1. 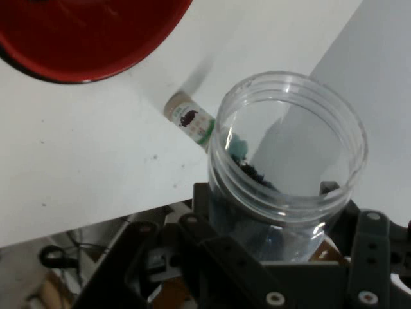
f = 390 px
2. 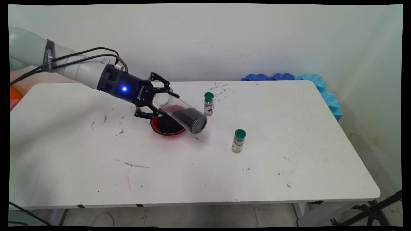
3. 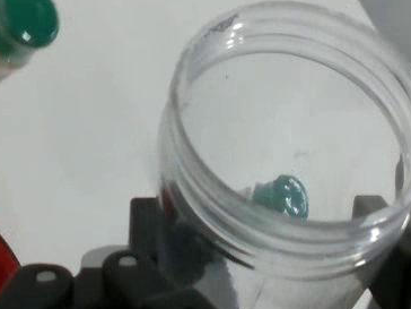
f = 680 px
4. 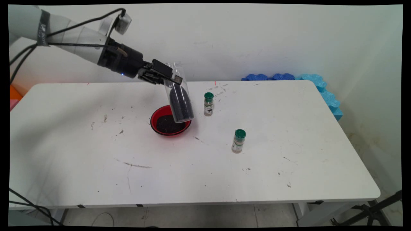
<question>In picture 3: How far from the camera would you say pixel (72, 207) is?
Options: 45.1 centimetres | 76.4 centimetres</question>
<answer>45.1 centimetres</answer>
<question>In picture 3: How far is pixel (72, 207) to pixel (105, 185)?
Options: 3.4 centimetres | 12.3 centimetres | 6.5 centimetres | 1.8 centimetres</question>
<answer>3.4 centimetres</answer>
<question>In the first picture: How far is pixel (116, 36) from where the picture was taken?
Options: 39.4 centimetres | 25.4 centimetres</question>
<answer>25.4 centimetres</answer>
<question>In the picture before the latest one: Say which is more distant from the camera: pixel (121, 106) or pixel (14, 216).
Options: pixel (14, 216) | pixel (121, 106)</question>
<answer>pixel (121, 106)</answer>
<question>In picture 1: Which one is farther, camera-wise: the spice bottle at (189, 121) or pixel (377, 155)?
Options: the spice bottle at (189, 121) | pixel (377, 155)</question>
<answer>pixel (377, 155)</answer>
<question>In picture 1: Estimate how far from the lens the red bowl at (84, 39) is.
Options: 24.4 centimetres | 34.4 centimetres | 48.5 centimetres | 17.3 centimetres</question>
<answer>24.4 centimetres</answer>
